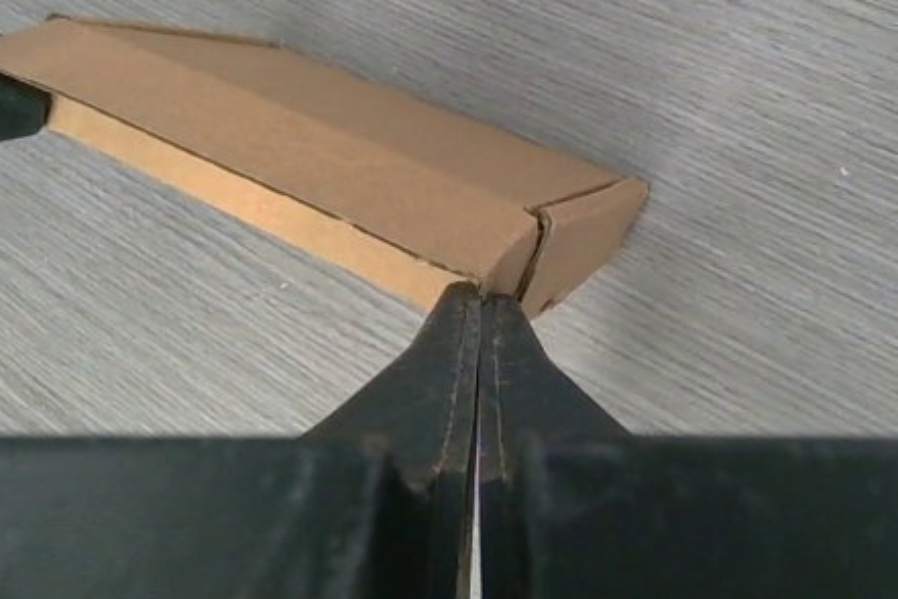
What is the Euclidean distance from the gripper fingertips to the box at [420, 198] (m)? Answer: That's about 0.023 m.
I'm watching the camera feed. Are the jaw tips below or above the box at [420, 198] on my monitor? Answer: The jaw tips appear below the box at [420, 198] in the picture.
